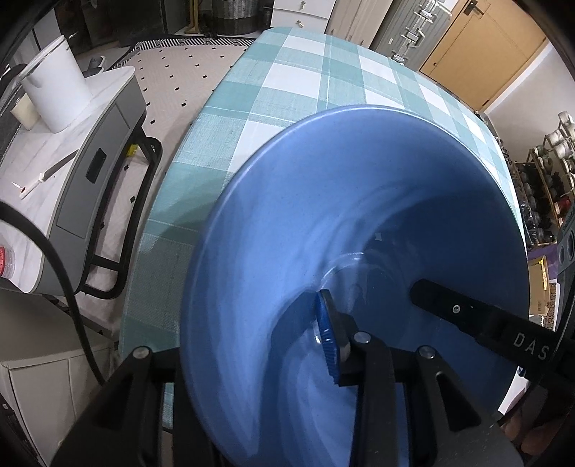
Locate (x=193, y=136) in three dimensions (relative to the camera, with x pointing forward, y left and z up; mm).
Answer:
(198, 95, 105)

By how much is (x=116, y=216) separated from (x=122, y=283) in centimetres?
22.3

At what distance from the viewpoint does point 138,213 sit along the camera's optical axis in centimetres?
57.3

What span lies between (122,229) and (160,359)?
682 millimetres

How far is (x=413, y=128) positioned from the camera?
3.27 inches

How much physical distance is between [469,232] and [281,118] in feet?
0.701

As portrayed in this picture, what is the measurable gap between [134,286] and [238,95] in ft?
0.773

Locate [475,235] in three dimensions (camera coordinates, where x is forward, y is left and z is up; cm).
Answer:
(10.3, -12.3, 0.2)

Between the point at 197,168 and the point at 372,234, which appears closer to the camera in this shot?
the point at 372,234

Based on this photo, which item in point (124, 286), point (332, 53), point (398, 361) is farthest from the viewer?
point (124, 286)

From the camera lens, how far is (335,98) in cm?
25.0

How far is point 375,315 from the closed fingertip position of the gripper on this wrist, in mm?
67

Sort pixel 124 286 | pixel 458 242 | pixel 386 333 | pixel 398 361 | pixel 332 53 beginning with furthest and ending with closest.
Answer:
pixel 124 286 > pixel 332 53 > pixel 386 333 > pixel 458 242 > pixel 398 361

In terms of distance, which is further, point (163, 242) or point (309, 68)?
point (309, 68)

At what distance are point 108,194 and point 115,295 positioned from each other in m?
0.305

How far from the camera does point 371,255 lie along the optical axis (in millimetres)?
143

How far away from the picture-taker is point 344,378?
0.062 metres

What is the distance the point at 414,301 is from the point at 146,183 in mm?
749

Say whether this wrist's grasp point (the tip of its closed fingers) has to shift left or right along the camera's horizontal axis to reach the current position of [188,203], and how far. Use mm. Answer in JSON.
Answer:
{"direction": "left", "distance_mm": 84}

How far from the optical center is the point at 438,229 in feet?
0.400

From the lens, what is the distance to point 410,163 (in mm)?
99

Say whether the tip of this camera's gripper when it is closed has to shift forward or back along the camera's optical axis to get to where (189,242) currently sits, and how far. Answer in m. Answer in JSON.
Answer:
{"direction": "forward", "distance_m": 0.039}

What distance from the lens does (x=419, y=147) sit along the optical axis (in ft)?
0.298

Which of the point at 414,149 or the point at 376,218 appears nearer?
the point at 414,149

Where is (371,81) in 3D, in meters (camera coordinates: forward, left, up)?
(0.285, -0.147, 0.267)

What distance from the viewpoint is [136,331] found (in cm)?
14.0

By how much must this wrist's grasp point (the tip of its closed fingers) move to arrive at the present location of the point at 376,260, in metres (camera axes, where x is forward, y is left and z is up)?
(0.013, -0.064, 0.019)
